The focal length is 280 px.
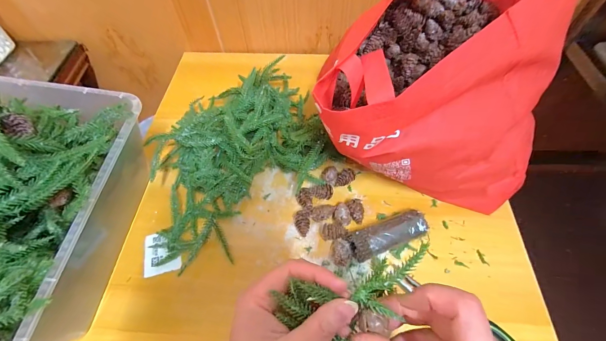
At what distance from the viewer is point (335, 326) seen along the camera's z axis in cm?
17.7

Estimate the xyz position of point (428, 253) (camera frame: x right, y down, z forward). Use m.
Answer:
(0.170, 0.112, 0.377)

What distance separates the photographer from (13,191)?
26.4cm

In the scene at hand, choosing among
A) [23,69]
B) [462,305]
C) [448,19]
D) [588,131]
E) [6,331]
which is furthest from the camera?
[23,69]

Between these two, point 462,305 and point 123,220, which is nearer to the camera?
point 462,305

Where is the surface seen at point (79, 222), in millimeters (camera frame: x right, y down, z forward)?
(-216, 51, 268)

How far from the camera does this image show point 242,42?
0.620m

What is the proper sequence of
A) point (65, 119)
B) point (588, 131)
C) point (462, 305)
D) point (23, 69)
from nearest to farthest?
1. point (462, 305)
2. point (65, 119)
3. point (588, 131)
4. point (23, 69)

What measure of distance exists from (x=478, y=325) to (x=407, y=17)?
41.7 centimetres

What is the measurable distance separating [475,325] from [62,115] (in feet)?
1.548

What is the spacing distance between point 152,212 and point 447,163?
419 mm

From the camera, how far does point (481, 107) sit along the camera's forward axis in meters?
0.322

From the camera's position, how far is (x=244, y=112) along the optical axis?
0.459 metres

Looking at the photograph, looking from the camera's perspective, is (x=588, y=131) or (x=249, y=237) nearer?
(x=249, y=237)

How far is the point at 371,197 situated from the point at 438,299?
272 millimetres

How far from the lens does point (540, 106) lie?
61.6 cm

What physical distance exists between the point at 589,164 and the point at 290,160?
574 mm

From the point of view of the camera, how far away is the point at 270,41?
613 mm

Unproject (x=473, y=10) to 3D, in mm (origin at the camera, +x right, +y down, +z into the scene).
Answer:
(260, -244, 423)

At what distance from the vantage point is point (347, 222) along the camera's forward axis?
1.284 feet

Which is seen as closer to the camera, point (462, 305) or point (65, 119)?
point (462, 305)

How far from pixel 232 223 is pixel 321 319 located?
0.257m

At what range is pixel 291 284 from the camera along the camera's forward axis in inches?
7.23
